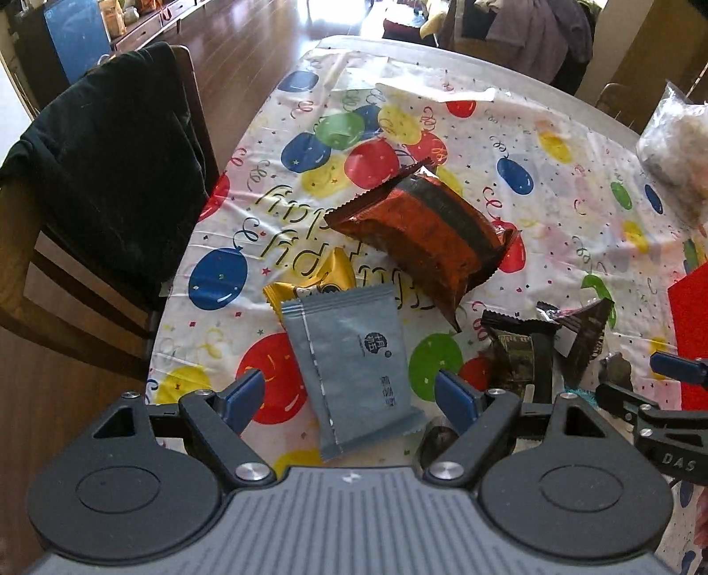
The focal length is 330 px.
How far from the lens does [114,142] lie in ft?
1.017

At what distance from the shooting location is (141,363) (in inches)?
18.25

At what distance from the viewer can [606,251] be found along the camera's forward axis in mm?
249

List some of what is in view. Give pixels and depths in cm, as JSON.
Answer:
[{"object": "crinkly orange-brown pouch", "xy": [420, 235], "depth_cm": 17.9}, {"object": "yellow pack", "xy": [318, 278], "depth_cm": 19.8}, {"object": "glossy balloon-print cloth", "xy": [552, 177], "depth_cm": 28.0}, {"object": "flat grey sachet", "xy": [355, 367], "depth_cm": 16.6}]

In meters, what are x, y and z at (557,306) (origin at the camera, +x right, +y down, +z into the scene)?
(0.158, 0.009, 0.219)

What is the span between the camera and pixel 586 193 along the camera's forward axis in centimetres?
28.0

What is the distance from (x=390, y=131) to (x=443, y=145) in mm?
51

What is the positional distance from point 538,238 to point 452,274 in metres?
0.126

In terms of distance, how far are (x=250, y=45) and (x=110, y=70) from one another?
2.132m

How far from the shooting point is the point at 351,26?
1.998 meters

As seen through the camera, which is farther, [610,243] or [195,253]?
[610,243]

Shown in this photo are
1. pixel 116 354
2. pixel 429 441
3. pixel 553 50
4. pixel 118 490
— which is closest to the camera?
pixel 118 490

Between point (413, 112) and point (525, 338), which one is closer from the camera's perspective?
point (525, 338)

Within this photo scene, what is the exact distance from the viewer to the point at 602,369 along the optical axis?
200 millimetres

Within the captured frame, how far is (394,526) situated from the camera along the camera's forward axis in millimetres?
45

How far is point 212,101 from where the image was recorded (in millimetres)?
1453

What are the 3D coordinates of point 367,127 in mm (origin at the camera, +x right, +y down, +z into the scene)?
(15, -150, 270)

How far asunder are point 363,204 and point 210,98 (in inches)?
70.86
